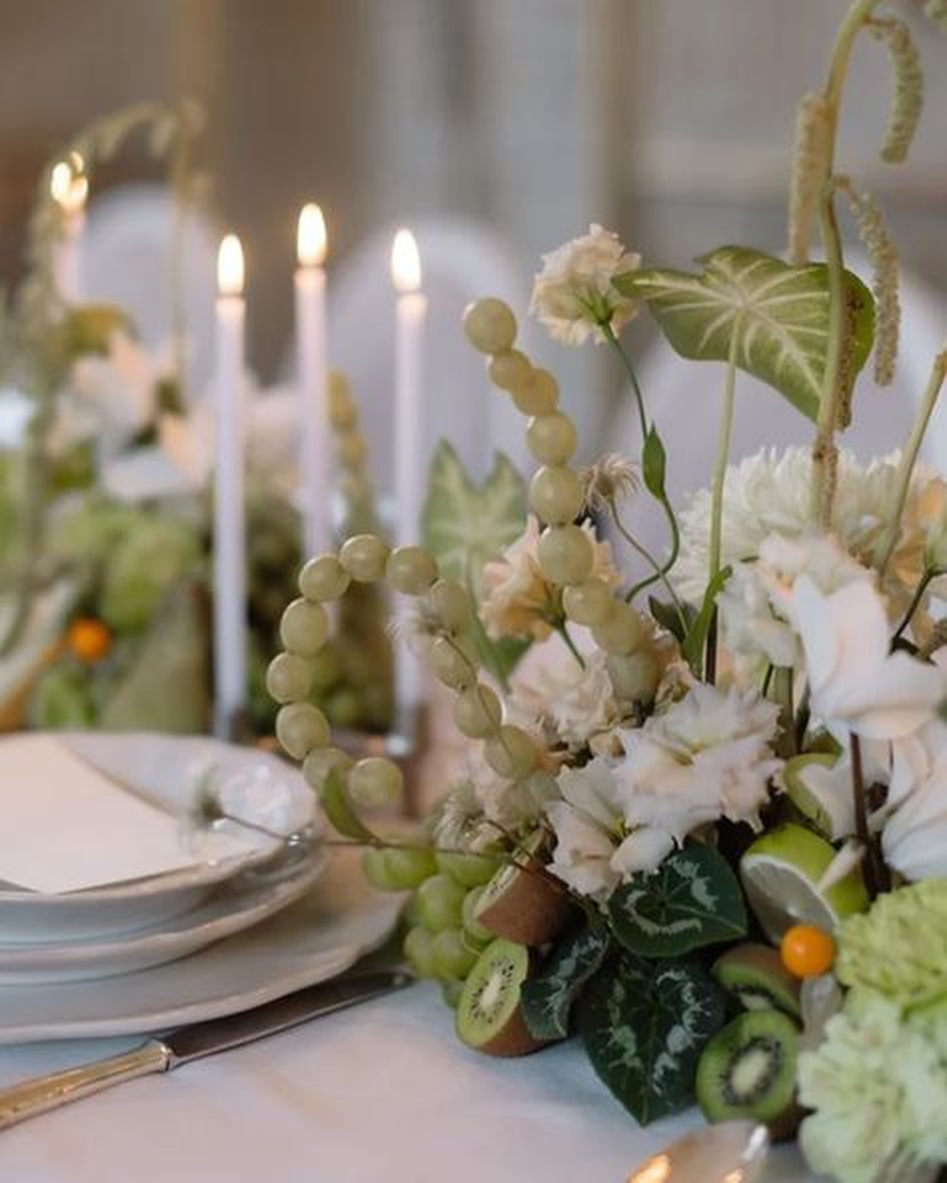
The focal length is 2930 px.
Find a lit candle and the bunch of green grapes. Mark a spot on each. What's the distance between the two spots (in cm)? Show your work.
Lit candle: pixel (230, 494), depth ~ 165.9 cm
Bunch of green grapes: pixel (436, 908), depth ~ 129.3 cm
Gap across the image ~ 22.9 cm
Depth gap = 165.9 - 129.3 = 36.6 cm
Total distance = sqrt(gap across the image**2 + depth gap**2) = sqrt(22.9**2 + 36.6**2) = 43.2 cm
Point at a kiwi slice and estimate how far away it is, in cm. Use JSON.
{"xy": [752, 1072], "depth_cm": 115.5}
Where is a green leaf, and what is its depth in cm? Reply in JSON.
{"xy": [758, 318], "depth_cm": 119.1}
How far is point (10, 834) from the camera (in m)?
1.397
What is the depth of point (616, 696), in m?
1.222
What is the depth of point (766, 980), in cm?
115.6
